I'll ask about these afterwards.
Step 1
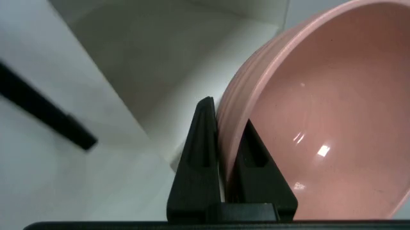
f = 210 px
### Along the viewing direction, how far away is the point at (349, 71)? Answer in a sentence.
Measured from the camera, the point at (349, 71) is 0.162 m away.

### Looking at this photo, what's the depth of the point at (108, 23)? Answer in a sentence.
From the viewpoint of this photo, the point at (108, 23) is 0.606 m away.

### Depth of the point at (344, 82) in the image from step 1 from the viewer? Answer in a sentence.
The camera sees the point at (344, 82) in the image from step 1 at a depth of 0.168 m.

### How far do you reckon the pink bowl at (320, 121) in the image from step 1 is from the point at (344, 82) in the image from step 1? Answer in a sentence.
The vector from the pink bowl at (320, 121) in the image from step 1 to the point at (344, 82) in the image from step 1 has a length of 0.038 m.

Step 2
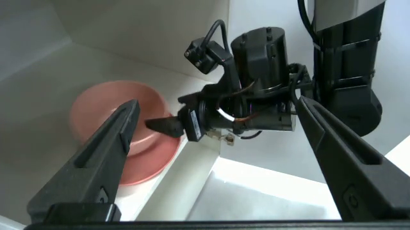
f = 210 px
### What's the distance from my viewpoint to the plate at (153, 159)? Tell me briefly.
The depth at the plate at (153, 159) is 0.355 m.

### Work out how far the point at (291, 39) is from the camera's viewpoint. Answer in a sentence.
Measured from the camera, the point at (291, 39) is 0.392 m away.

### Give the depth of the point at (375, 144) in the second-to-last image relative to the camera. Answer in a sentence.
The point at (375, 144) in the second-to-last image sits 0.179 m from the camera.

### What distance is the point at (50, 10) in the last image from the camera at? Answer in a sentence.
Looking through the camera, the point at (50, 10) in the last image is about 0.587 m away.

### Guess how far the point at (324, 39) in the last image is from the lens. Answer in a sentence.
The z-distance from the camera to the point at (324, 39) in the last image is 0.232 m.

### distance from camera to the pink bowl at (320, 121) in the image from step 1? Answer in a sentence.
As far as I can tell, the pink bowl at (320, 121) in the image from step 1 is 0.184 m from the camera.

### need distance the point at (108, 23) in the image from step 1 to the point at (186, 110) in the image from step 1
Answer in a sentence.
A string stretched from the point at (108, 23) in the image from step 1 to the point at (186, 110) in the image from step 1 would measure 0.431 m.

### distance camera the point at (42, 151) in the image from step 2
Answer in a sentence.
Along the camera's viewing axis, the point at (42, 151) in the image from step 2 is 0.379 m out.

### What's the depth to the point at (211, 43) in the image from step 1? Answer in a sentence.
The point at (211, 43) in the image from step 1 appears at a camera distance of 0.481 m.

